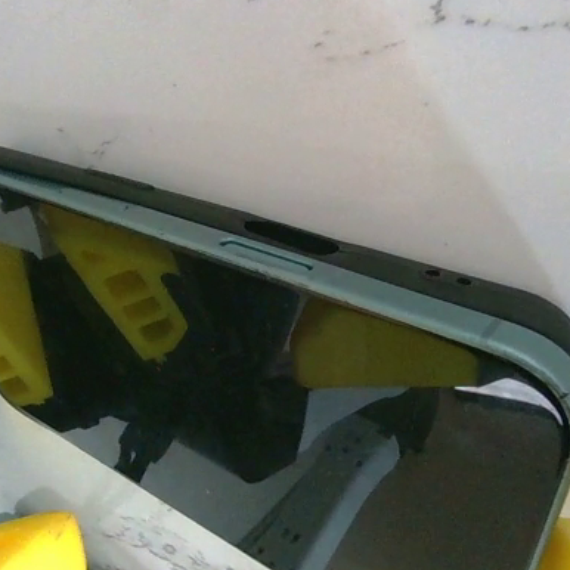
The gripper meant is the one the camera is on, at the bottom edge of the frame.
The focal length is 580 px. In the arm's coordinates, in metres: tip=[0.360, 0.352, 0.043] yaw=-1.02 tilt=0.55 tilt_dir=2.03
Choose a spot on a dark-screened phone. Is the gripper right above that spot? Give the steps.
Dark-screened phone: pixel (273, 392)
Going straight down, the gripper lands at: (338, 509)
Gap right in the image ≈ -0.011 m
Gap up in the image ≈ 0.020 m
Image right, in the arm's axes = (cos(yaw), sin(yaw)) = (cos(-1.02), sin(-1.02)) = (0.523, -0.852)
Image up, in the arm's axes = (-sin(yaw), cos(yaw)) = (0.852, 0.523)
Move = gap right × image right + gap up × image up = -0.011 × (0.523, -0.852) + 0.020 × (0.852, 0.523) = (0.011, 0.020) m
Goal = tip + move = (0.360, 0.352) + (0.011, 0.020) = (0.371, 0.372) m
Distance to move = √(0.011² + 0.020²) = 0.023 m
Lined up (within 0.02 m)? 0.023 ≥ 0.02, so no
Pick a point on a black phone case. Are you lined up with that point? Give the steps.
Black phone case: pixel (524, 310)
Going straight down, the gripper lands at: (338, 509)
Gap right in the image ≈ 0.025 m
Gap up in the image ≈ 0.039 m
Image right, in the arm's axes = (cos(yaw), sin(yaw)) = (cos(-1.02), sin(-1.02)) = (0.523, -0.852)
Image up, in the arm's axes = (-sin(yaw), cos(yaw)) = (0.852, 0.523)
Move = gap right × image right + gap up × image up = 0.025 × (0.523, -0.852) + 0.039 × (0.852, 0.523) = (0.046, -0.001) m
Goal = tip + move = (0.360, 0.352) + (0.046, -0.001) = (0.406, 0.351) m
Distance to move = √(0.046² + (-0.001)²) = 0.046 m
Lined up (within 0.02 m)? 0.046 ≥ 0.02, so no
